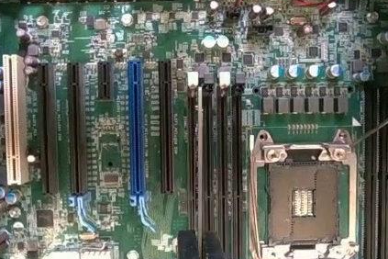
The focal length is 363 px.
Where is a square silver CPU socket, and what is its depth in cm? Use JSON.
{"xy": [303, 190], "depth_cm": 25.3}
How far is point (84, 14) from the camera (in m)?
0.245
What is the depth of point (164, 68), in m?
0.240
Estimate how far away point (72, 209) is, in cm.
25.2
